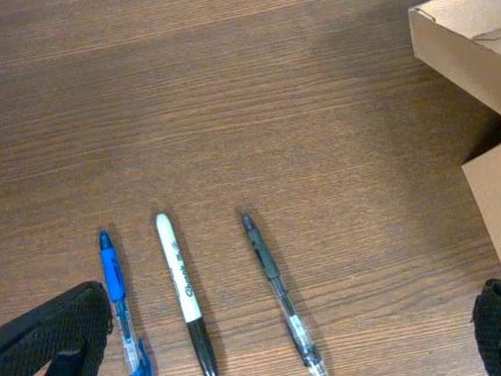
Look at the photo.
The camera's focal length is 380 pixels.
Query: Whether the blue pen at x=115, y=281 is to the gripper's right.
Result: No
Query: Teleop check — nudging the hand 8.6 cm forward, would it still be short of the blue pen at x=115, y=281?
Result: Yes
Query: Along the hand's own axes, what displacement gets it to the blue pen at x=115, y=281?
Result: Left: 14.4 cm, down: 13.8 cm and forward: 15.5 cm
